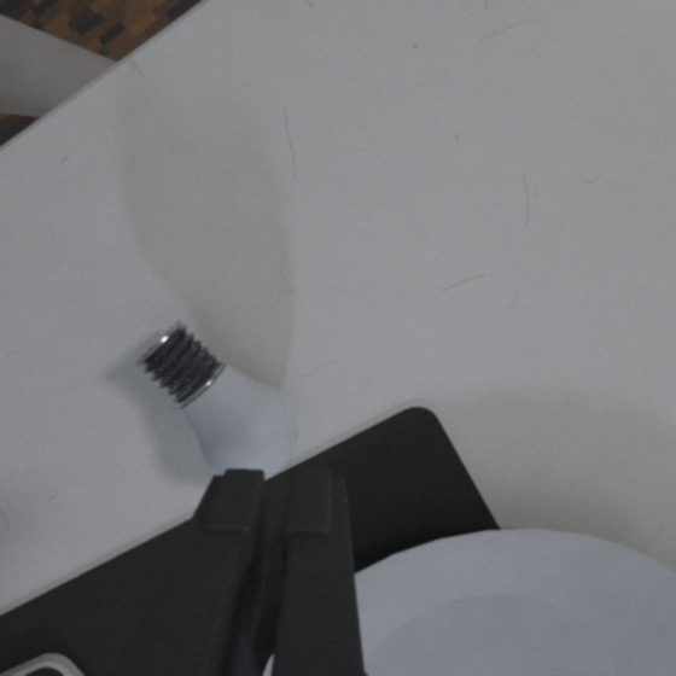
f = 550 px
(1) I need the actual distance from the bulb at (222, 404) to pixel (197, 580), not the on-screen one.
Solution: Around 148 millimetres.
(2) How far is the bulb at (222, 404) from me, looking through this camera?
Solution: Around 214 millimetres.
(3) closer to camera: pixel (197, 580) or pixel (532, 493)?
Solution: Pixel (197, 580).
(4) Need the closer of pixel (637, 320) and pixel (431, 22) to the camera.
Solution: Pixel (431, 22).
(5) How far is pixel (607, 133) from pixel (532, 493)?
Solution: Around 166 millimetres.
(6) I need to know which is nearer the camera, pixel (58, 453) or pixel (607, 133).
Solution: Pixel (607, 133).
